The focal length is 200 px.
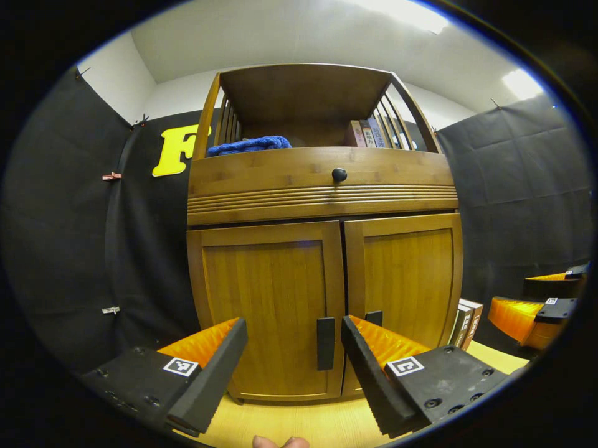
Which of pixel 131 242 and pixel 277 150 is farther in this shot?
pixel 131 242

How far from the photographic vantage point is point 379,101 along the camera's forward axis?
1.946 feet

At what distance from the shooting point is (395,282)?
0.33 m

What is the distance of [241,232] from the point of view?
0.33 m

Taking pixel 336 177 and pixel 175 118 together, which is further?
pixel 175 118

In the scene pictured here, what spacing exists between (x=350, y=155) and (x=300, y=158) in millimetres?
96

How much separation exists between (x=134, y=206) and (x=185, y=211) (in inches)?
11.49

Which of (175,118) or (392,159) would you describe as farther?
(175,118)

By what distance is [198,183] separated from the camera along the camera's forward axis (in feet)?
1.12

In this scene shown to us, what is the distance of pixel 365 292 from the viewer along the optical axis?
32.9 centimetres

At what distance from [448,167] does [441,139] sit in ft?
3.54

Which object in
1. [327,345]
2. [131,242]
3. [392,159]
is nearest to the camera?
[327,345]

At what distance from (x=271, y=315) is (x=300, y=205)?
0.23 metres

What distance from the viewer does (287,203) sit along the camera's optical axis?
1.116ft

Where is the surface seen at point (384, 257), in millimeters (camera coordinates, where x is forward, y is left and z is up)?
(335, -156, -69)

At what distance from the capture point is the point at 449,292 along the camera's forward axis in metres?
0.32

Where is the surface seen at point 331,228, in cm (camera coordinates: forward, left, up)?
(34.0, -5.5, -0.9)

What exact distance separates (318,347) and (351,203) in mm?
296

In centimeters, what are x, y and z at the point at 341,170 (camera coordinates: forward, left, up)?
(32.6, -7.3, 10.5)

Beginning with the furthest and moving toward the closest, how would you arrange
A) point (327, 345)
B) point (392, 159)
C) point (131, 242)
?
point (131, 242) → point (392, 159) → point (327, 345)

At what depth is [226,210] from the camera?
13.21 inches

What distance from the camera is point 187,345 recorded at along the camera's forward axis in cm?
8.4

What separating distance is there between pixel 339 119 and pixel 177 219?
855mm
